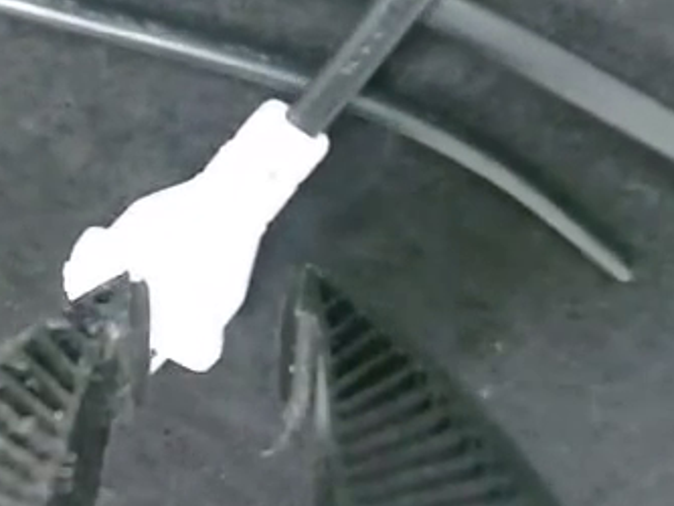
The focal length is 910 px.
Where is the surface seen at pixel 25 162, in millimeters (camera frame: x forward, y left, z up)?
(123, 43, 12)

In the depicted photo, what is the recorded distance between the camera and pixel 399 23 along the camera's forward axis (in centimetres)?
11.4

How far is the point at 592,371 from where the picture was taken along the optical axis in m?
0.148

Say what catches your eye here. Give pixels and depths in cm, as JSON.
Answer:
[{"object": "white plug", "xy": [187, 243], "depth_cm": 12.3}]

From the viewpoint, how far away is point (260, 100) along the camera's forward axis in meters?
0.119

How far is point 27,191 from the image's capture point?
12.5 cm

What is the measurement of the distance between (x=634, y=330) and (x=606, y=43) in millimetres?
47

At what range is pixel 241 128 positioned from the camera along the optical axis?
0.398 feet

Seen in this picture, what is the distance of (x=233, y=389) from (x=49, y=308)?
3.2 cm

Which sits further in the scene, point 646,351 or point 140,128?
point 646,351

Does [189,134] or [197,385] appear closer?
[189,134]

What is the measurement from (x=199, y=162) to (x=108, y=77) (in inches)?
0.68

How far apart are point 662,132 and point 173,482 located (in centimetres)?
9.7

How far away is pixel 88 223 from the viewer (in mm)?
129

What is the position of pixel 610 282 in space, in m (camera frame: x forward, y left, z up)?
(0.139, -0.040, -0.004)

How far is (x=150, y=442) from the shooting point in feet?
0.502

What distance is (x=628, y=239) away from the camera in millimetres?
135

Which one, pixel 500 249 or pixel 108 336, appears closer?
pixel 108 336
